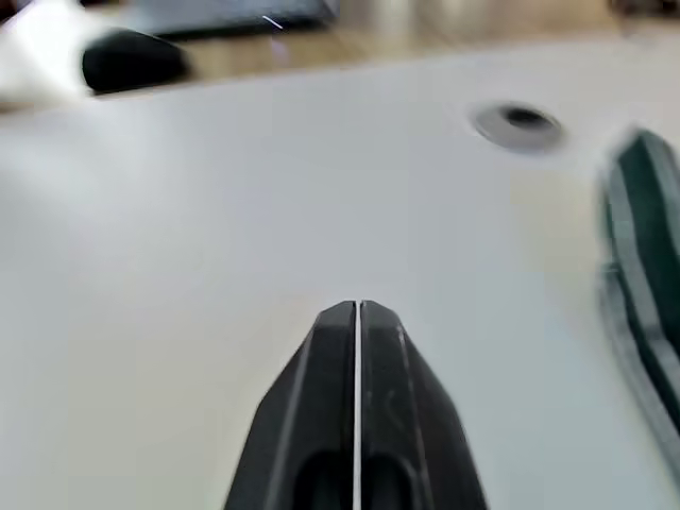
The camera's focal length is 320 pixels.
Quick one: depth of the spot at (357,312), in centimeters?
9.1

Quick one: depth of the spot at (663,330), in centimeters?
13.0

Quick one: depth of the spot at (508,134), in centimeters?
22.5

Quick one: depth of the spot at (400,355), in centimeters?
6.8

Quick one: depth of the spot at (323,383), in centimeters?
6.3

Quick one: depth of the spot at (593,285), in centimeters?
14.9

